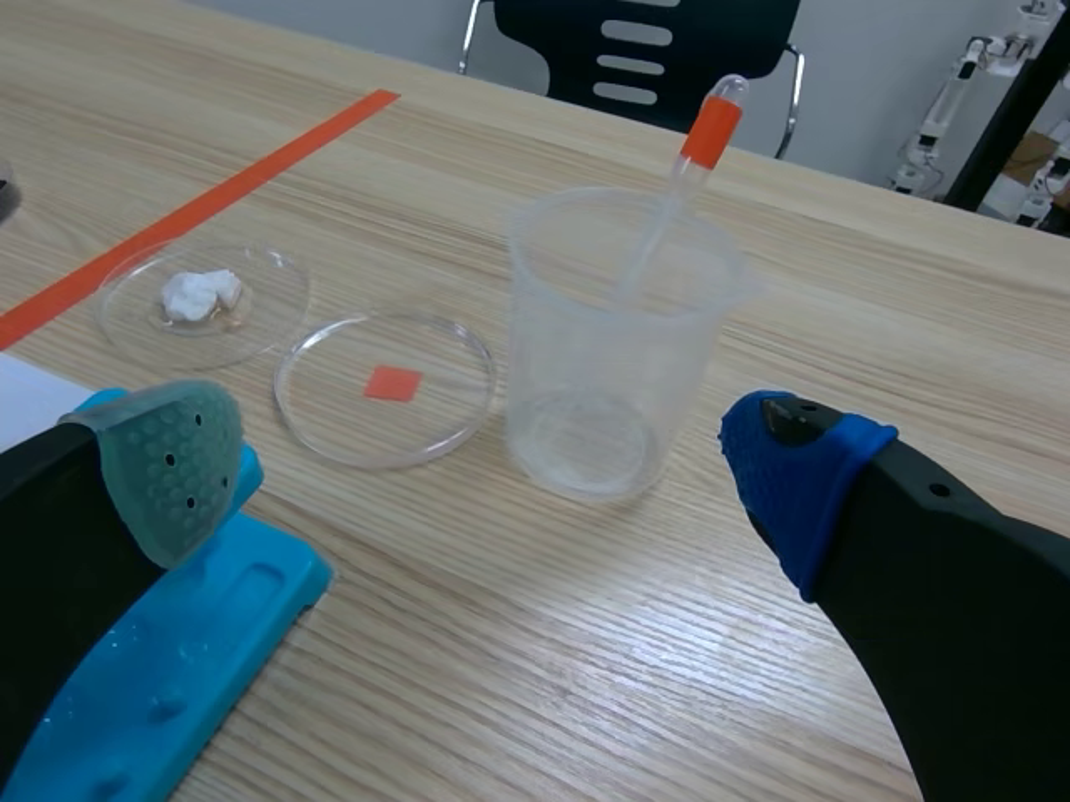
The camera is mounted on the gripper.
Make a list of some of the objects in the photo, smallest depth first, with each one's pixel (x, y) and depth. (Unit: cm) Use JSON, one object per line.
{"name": "blue plastic tray", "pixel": [139, 709], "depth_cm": 16.5}
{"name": "clear plastic beaker", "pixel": [602, 381], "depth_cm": 20.5}
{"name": "plastic dropper pipette", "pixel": [708, 139], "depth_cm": 20.6}
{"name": "white paper sheet", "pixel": [32, 398], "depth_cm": 25.9}
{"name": "clear petri dish", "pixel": [390, 388], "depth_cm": 28.2}
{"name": "orange tape strip", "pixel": [392, 383], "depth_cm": 28.5}
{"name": "white cotton ball", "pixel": [188, 296], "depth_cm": 29.1}
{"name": "white cotton ball", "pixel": [228, 288], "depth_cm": 29.9}
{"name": "orange tape strip", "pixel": [57, 298], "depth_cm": 29.9}
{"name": "clear petri dish", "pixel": [271, 308], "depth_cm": 31.0}
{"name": "black chair", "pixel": [656, 62], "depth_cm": 104.7}

